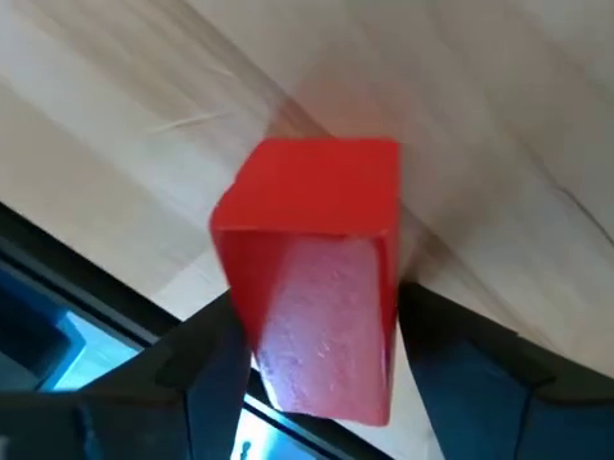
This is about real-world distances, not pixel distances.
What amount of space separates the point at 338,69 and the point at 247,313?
4.9 centimetres

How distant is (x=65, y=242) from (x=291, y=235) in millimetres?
96

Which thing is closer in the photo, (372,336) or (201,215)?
(372,336)

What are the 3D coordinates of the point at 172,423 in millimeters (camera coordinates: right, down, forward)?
(-17, 24, 51)

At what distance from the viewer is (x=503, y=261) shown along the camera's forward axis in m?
0.095

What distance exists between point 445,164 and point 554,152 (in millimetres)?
19

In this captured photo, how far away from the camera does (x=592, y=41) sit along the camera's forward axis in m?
0.063

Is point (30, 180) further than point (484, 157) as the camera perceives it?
Yes

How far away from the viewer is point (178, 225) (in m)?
0.112

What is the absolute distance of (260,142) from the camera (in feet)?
0.284

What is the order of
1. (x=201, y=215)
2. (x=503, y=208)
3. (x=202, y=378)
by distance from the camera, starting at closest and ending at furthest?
(x=202, y=378) < (x=503, y=208) < (x=201, y=215)

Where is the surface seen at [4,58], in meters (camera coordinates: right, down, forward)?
(-0.066, -0.037, 0.088)

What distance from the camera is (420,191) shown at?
0.088 m

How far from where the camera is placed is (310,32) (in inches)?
2.78

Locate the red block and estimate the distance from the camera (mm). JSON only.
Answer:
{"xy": [317, 276], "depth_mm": 72}

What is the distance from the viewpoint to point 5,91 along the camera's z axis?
0.308ft

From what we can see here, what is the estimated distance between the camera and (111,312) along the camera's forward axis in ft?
0.465
